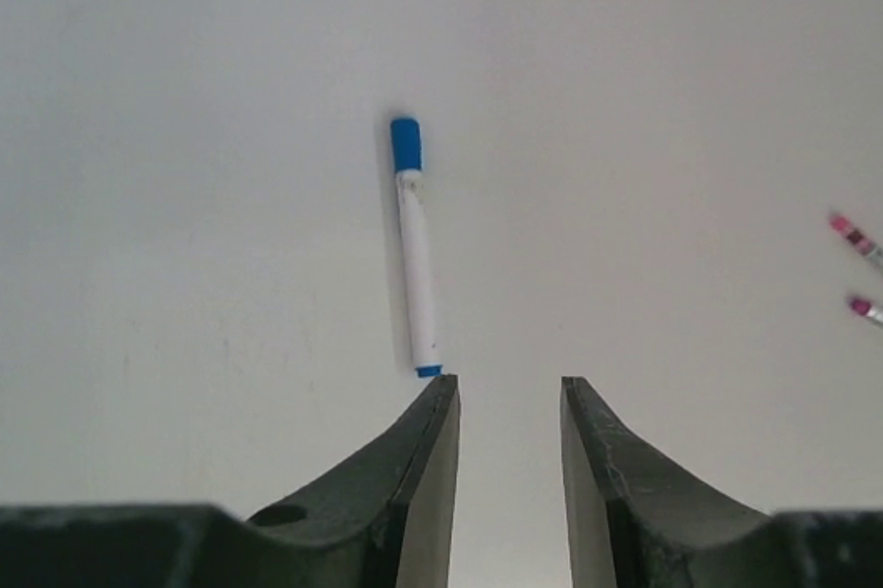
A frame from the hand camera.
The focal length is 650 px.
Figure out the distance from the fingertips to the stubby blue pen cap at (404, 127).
9.7 inches away.
